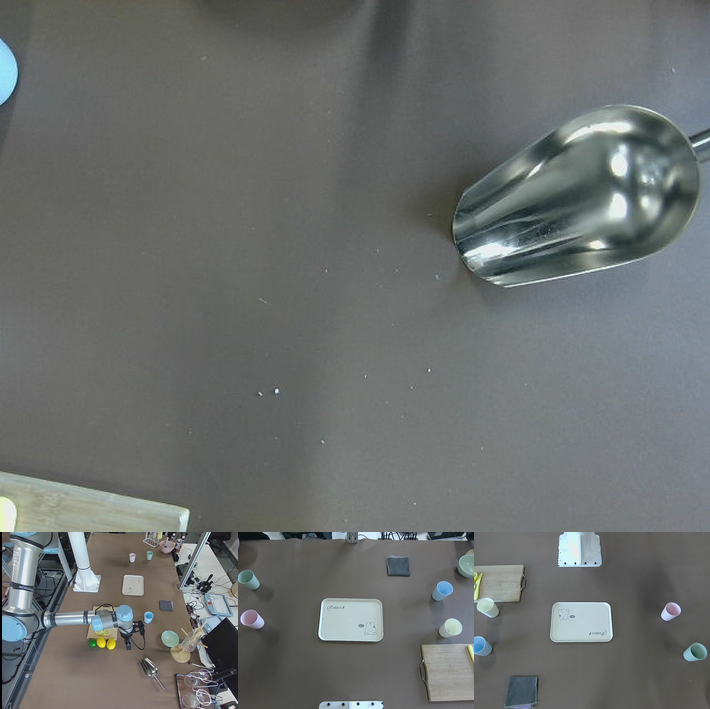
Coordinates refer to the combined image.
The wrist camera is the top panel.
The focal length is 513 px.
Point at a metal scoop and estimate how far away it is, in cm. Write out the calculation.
Position in the image: (577, 194)
Edges: (558, 128), (613, 266)
Size in pixels = √((613 − 558)² + (266 − 128)²) = 149 px
True size ≈ 9.5 cm
Distance = focal length × true size / size in pixels = 513 × 9.5 / 149 = 32.7 cm
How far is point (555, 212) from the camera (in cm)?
32.9
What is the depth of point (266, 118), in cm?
35.5
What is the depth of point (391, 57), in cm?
36.0
